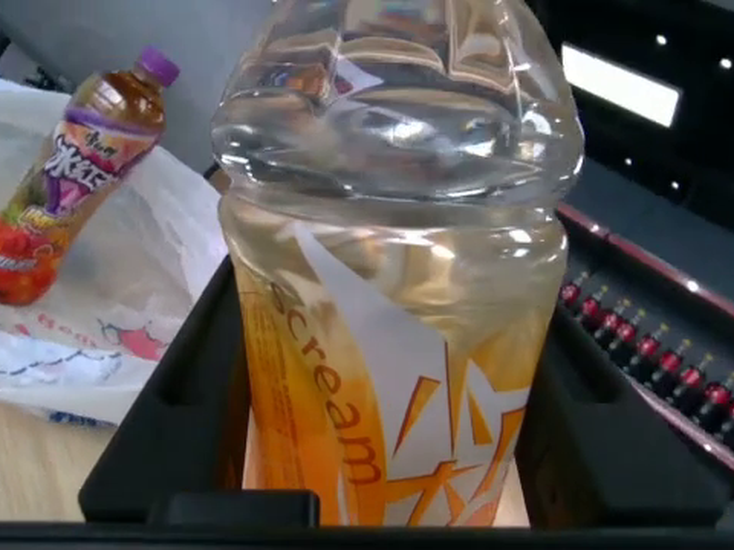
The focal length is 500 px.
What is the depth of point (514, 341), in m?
0.08
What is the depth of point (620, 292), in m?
1.66
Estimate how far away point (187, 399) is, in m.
0.08
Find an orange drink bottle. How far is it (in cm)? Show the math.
Position in the image: (427, 190)
Opposite edges: (234, 262), (565, 262)
Apparent size = 565 - 234 = 331 px
True size ≈ 5.5 cm
Distance = focal length · true size / apparent size = 500 · 5.5 / 331 = 8.3 cm
